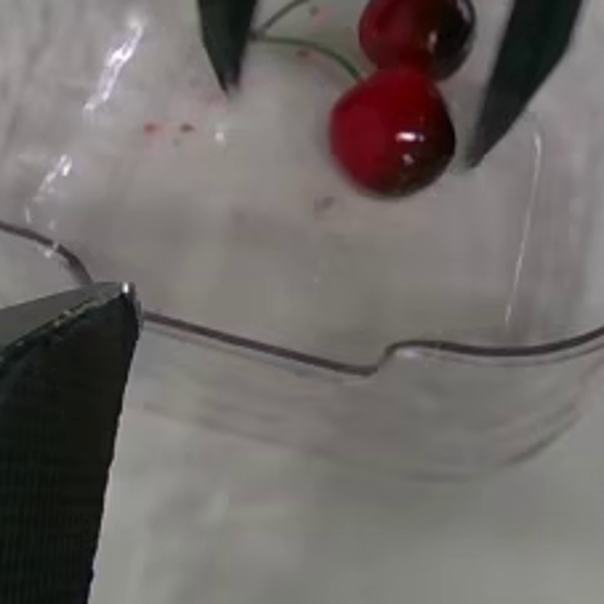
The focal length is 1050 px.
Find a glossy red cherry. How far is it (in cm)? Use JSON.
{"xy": [389, 126], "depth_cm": 25.0}
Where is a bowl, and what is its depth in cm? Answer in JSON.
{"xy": [254, 224], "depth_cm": 25.9}
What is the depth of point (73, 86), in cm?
27.0
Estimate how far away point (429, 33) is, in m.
0.270
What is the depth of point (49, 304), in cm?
8.8
